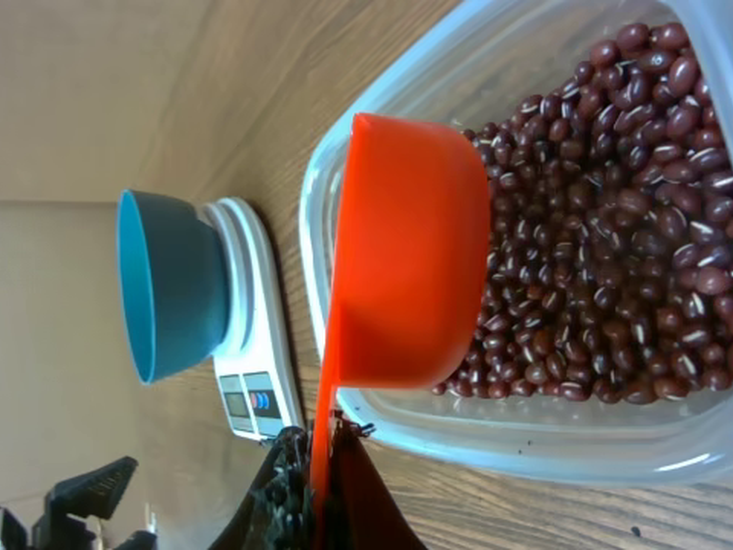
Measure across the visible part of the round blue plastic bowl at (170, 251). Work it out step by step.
Physical size: about 13.7 cm
Edge pixels: (164, 196), (183, 368)
Size in pixels = sqrt((183 - 164)^2 + (368 - 196)^2) = 173 px
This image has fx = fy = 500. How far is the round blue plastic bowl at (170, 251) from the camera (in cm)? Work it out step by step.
Depth = focal length * physical size / size in pixels = 500 * 13.7 / 173 = 39.6 cm
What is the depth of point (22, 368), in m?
1.040
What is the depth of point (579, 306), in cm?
14.1
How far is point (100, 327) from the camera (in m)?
1.116
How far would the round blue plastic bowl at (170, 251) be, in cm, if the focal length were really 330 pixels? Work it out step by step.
Depth = focal length * physical size / size in pixels = 330 * 13.7 / 173 = 26.1 cm
